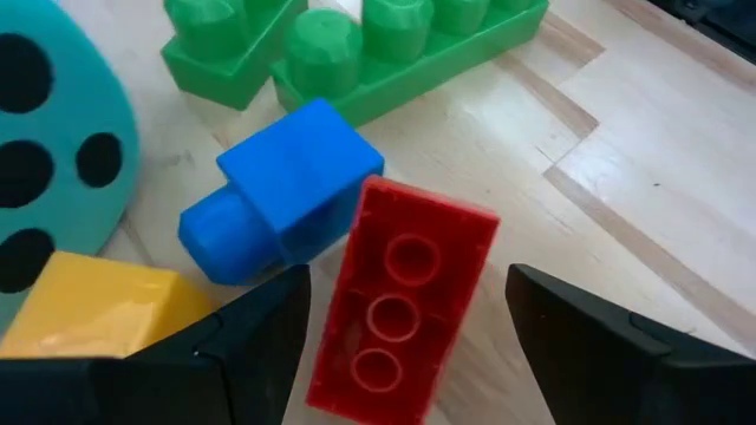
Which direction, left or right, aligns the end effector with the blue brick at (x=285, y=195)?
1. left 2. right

1.

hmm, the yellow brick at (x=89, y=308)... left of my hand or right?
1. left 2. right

1.

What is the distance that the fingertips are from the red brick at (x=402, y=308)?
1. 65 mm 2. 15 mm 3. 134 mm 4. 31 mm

2.

